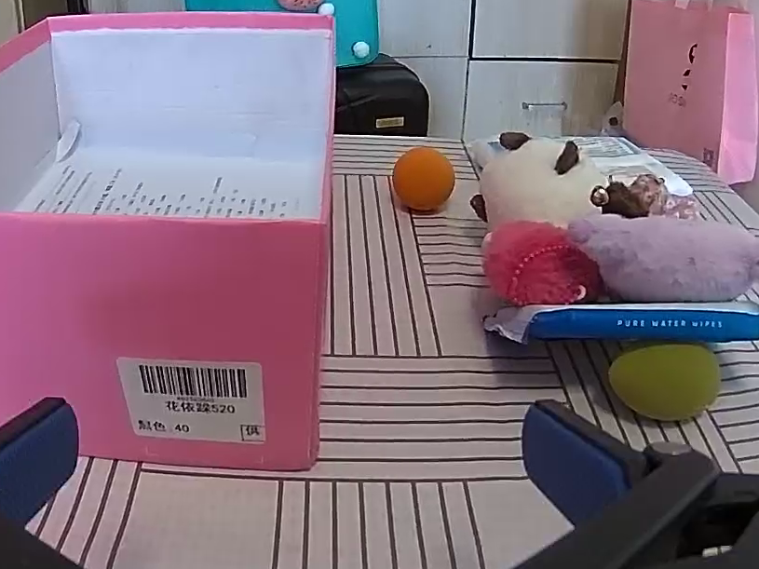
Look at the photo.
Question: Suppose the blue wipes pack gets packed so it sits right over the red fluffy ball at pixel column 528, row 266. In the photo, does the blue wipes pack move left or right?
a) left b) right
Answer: a

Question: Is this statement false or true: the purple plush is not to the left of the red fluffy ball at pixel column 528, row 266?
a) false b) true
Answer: b

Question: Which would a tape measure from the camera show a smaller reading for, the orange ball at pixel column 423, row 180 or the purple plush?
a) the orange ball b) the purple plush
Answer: b

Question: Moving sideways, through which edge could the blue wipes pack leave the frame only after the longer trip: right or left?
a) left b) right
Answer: a

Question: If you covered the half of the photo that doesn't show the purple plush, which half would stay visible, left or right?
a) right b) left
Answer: a

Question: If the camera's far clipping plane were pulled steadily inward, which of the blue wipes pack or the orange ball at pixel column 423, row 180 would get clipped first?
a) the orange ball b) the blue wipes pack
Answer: a

